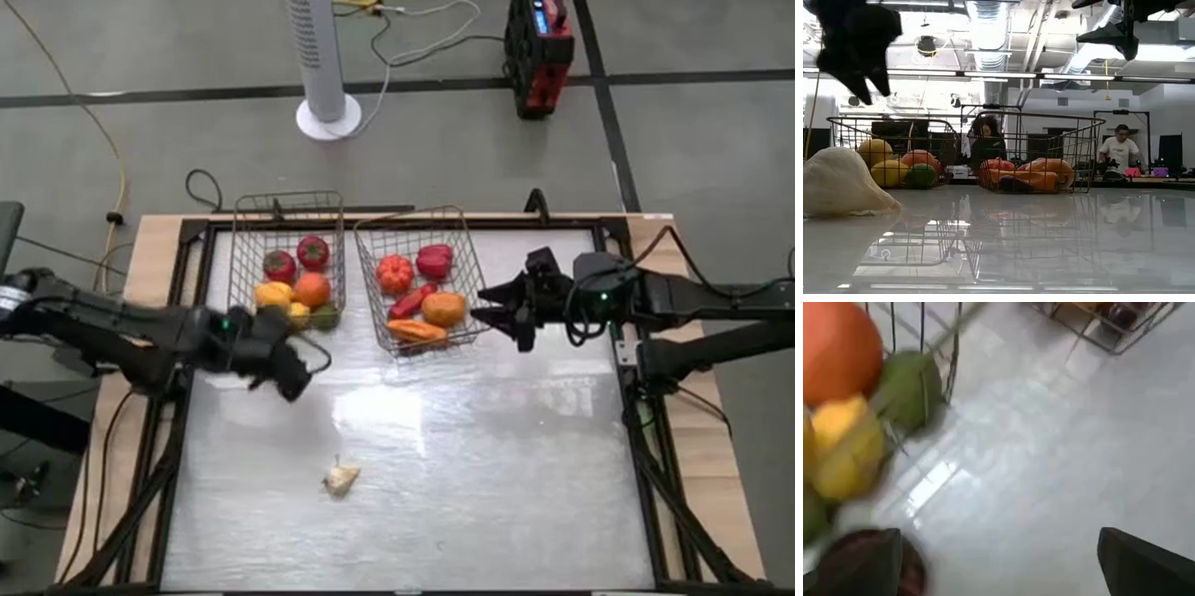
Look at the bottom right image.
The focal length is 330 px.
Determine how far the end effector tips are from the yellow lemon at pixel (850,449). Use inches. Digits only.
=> 5.1
